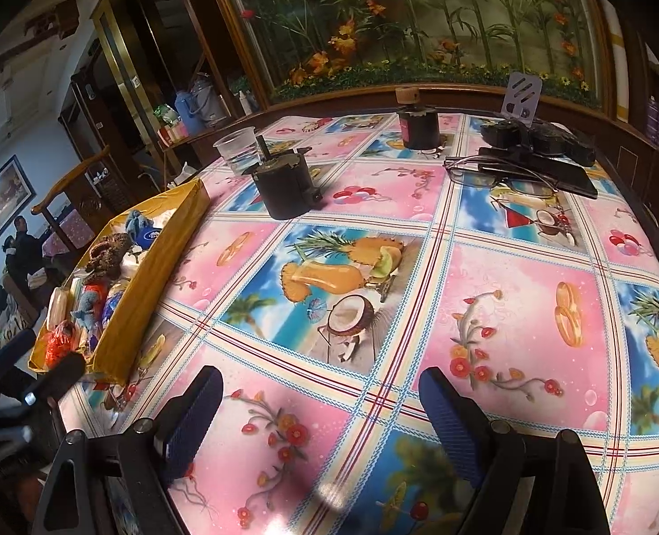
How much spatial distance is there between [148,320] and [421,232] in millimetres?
269

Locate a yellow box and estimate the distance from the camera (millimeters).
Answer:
(145, 288), 228 millimeters

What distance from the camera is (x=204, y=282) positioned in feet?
0.815

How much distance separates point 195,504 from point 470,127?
600mm

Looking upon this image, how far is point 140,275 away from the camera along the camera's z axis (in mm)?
224

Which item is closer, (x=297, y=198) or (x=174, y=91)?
(x=297, y=198)

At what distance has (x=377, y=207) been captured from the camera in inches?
10.40

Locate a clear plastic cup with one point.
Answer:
[234, 147]

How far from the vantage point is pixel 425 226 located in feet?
0.743

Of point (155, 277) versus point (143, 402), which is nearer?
point (143, 402)

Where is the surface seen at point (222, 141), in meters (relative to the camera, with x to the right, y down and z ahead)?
(-0.190, -0.234, 0.436)

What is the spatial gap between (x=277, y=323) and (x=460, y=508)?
0.539 ft

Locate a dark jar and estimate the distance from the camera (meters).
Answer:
[418,123], 0.330 meters

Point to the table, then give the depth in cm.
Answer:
(503,297), 15.6 cm

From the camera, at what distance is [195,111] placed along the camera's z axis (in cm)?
145.4

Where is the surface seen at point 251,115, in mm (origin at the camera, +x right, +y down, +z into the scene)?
(-453, -927, 1425)

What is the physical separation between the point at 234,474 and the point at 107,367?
144 millimetres

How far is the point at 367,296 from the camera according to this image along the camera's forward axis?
0.614 ft

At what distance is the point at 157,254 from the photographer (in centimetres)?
25.2

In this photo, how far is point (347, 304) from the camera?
7.35 inches
